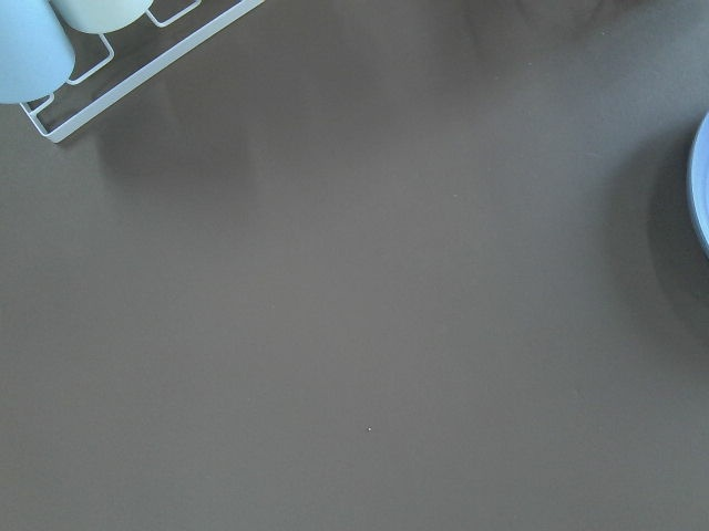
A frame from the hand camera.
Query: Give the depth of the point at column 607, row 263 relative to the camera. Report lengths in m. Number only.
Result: 0.405
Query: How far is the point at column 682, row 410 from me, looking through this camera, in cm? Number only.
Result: 38.8
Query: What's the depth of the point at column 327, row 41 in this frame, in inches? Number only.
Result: 17.2
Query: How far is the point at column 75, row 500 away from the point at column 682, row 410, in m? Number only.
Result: 0.463
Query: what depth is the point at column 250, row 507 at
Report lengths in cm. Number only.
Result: 38.4
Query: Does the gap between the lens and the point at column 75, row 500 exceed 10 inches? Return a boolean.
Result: true
